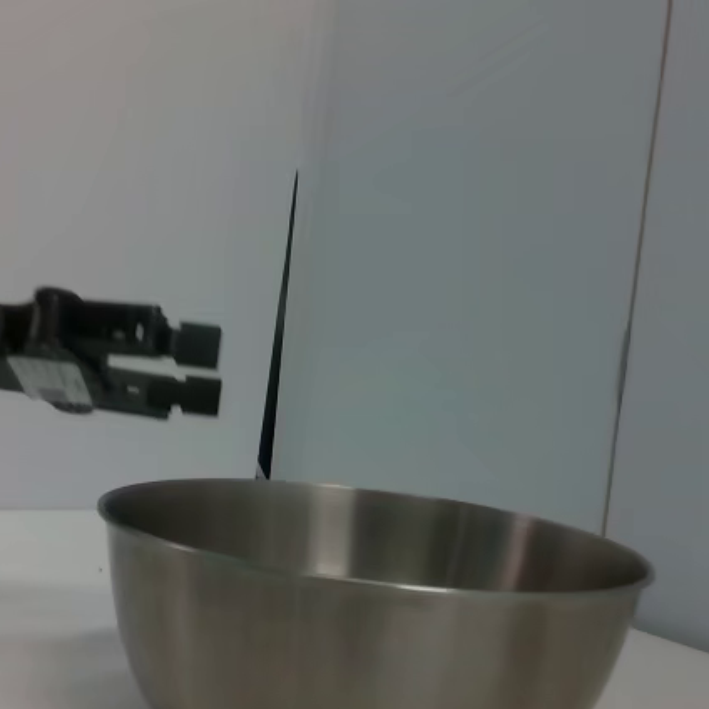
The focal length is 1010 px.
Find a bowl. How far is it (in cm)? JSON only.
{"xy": [341, 642], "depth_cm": 32.0}
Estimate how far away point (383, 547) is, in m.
0.52
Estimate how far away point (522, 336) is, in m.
0.79
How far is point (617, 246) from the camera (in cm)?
72.9
